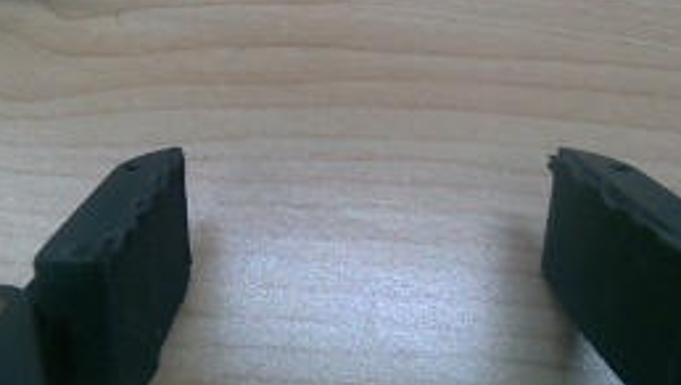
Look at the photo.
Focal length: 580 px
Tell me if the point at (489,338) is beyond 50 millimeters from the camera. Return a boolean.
true
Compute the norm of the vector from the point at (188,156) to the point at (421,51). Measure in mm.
60 millimeters
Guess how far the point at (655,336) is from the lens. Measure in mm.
71 millimeters
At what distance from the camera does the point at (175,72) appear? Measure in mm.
132 millimeters
